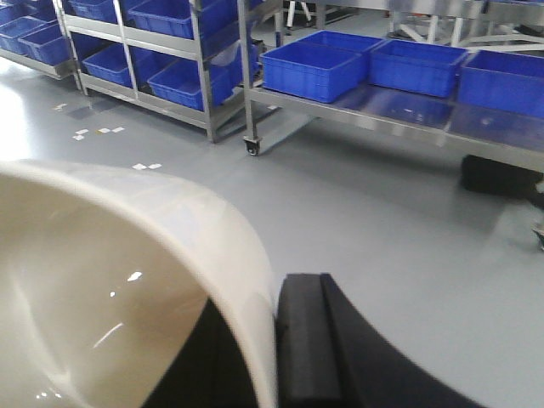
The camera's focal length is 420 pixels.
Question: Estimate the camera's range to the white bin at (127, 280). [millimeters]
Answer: 175

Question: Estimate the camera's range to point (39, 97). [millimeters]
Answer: 3049

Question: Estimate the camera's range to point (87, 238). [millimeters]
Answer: 168

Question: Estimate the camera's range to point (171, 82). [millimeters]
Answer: 2589

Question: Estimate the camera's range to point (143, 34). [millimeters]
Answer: 2333

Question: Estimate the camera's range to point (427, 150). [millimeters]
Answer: 2229

